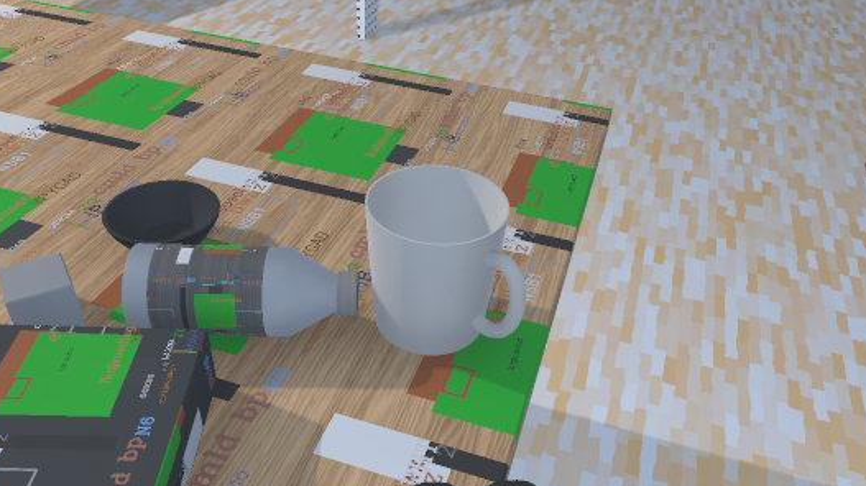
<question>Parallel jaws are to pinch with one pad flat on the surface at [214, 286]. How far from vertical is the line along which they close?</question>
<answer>45°</answer>
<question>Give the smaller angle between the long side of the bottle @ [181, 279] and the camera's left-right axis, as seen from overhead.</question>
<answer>2°</answer>
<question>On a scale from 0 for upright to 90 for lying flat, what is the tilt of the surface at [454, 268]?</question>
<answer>4°</answer>
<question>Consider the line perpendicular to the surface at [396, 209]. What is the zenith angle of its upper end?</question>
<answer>86°</answer>
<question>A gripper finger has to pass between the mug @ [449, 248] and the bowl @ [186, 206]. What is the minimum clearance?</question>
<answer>5.1 inches</answer>
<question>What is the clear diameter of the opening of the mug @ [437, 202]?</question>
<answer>3.4 inches</answer>
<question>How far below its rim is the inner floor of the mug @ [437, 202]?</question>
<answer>3.7 inches</answer>
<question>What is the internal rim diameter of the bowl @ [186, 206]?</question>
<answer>3.1 inches</answer>
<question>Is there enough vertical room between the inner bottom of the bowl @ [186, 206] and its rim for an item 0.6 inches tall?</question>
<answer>yes</answer>
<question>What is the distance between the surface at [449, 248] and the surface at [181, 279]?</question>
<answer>6.6 inches</answer>
